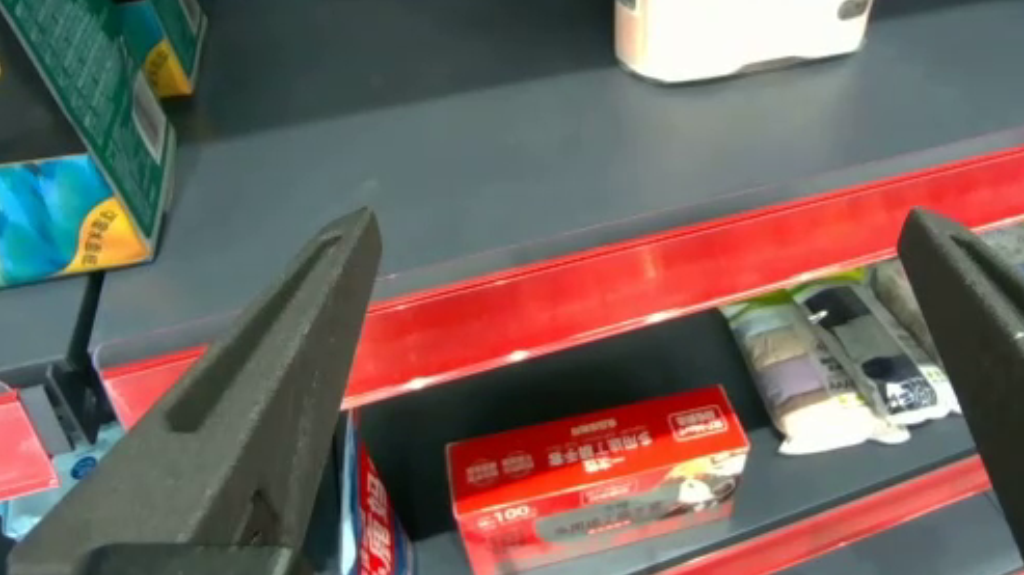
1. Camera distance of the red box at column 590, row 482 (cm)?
approx. 52.9 centimetres
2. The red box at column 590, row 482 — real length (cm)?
approx. 23.7 centimetres
